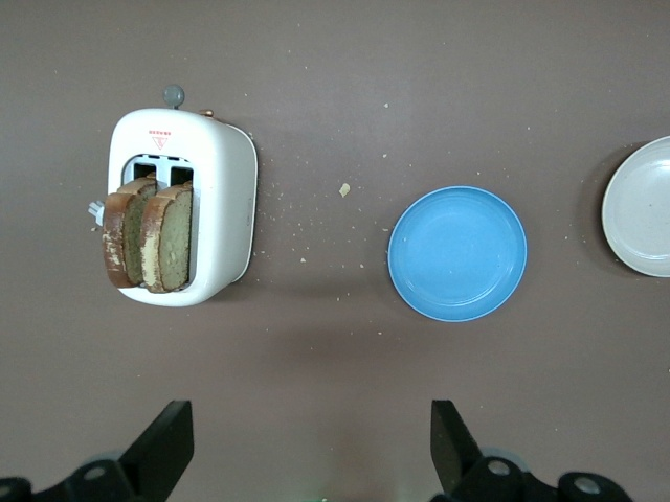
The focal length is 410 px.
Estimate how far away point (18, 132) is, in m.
0.60
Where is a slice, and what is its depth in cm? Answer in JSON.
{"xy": [124, 206], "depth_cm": 38.2}
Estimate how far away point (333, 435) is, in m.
0.66
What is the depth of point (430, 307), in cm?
60.5
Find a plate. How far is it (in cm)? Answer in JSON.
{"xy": [456, 246], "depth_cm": 59.5}
